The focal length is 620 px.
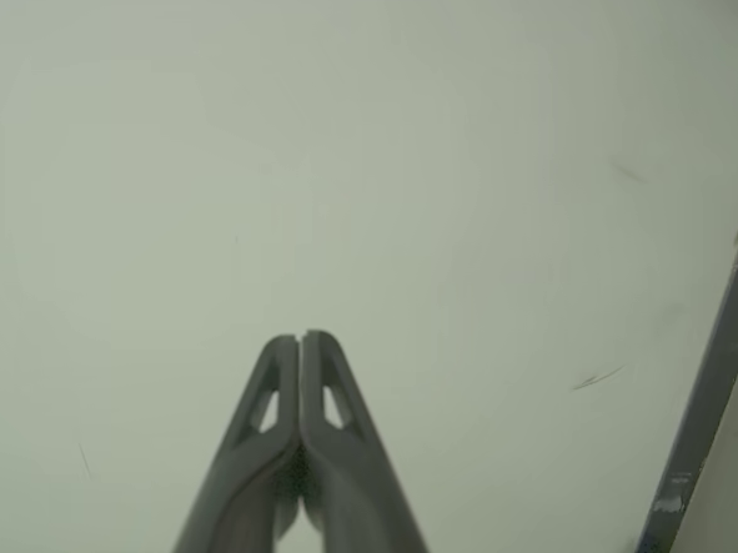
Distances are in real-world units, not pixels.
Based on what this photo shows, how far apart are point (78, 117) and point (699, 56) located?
637 mm

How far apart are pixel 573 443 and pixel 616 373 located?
4.66 inches

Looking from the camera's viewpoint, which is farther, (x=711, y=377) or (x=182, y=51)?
(x=711, y=377)

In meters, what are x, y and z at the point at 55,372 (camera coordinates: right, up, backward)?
(-0.408, -0.120, -0.755)

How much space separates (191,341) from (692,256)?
1.991 feet

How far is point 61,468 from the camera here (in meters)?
0.809

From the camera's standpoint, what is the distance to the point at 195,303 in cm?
75.0

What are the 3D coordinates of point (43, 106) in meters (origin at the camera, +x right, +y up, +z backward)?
(-0.341, 0.180, -0.643)

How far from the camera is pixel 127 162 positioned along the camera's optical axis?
676 millimetres

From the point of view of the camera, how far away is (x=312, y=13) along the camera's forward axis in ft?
2.126

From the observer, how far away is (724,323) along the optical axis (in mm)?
837

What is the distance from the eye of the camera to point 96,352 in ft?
2.468

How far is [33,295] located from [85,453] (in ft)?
0.801

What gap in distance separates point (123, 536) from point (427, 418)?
0.498 m

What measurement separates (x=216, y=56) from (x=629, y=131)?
440 mm

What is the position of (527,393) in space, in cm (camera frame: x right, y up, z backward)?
(20.9, -15.8, -85.7)

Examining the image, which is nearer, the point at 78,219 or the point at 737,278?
the point at 78,219

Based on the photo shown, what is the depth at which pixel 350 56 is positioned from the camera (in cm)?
66.9

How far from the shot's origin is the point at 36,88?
636mm

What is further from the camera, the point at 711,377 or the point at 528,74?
the point at 711,377

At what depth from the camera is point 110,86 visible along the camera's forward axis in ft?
2.118
